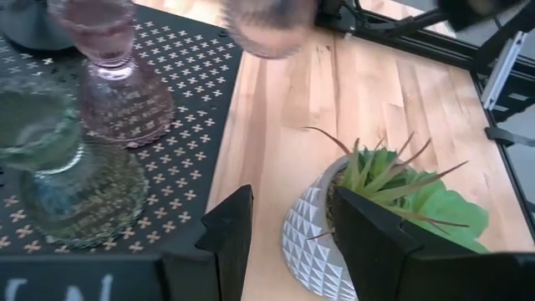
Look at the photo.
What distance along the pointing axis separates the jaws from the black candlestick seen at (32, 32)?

13.9 centimeters

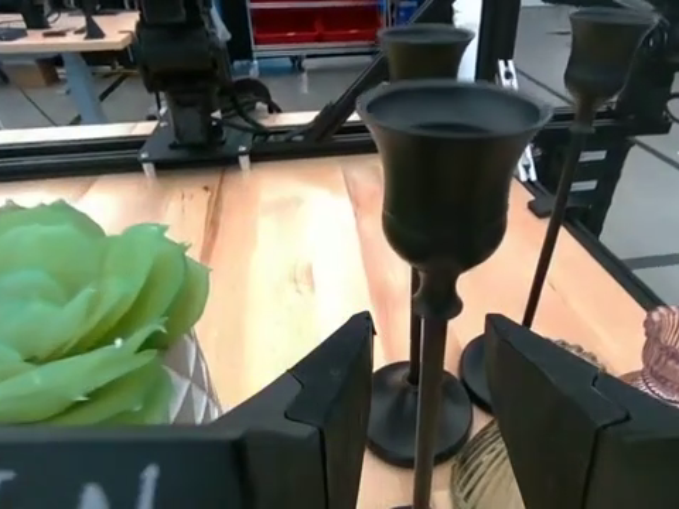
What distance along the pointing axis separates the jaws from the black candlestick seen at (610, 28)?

8.6 centimeters

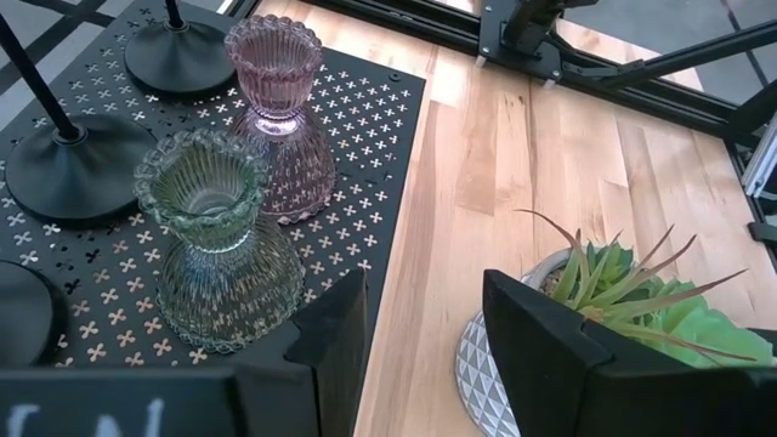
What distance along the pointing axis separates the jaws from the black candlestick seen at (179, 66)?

16.5 centimeters

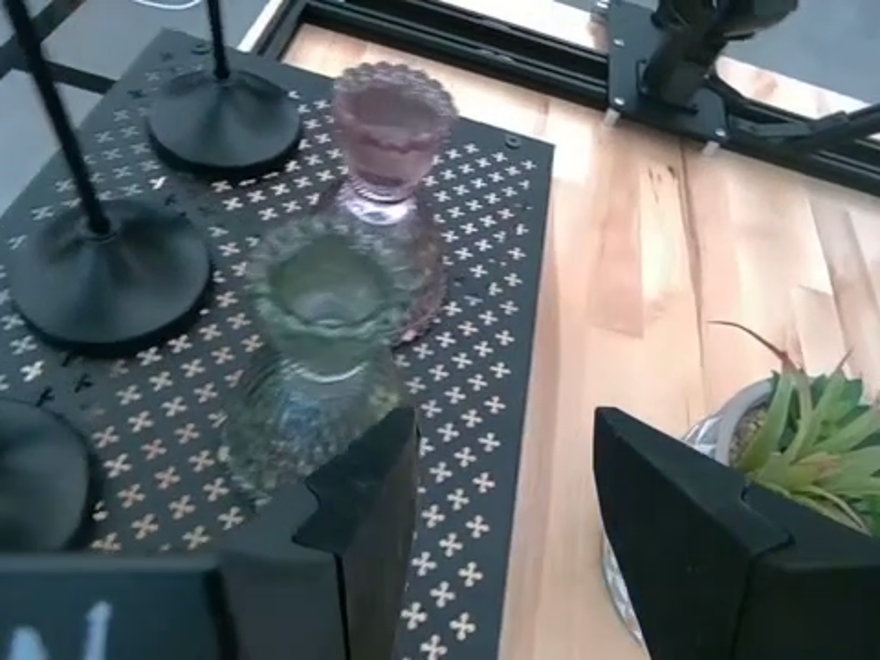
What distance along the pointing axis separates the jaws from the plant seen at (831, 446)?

10.0 centimeters

